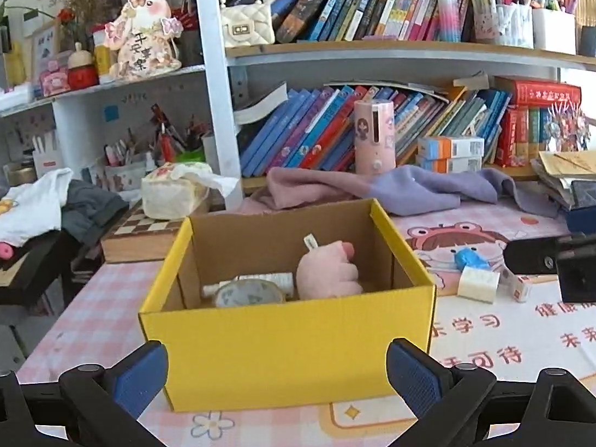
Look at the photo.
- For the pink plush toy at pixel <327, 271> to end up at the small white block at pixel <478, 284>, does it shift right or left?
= right
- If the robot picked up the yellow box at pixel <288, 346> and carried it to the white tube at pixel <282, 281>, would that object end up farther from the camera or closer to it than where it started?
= farther
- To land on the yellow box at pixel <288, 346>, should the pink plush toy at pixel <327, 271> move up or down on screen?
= down
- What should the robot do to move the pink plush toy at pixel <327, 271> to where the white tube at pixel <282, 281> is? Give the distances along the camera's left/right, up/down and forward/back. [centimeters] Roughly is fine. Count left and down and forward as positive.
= (5, 2, 6)
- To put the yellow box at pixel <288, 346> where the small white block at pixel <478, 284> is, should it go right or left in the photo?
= right
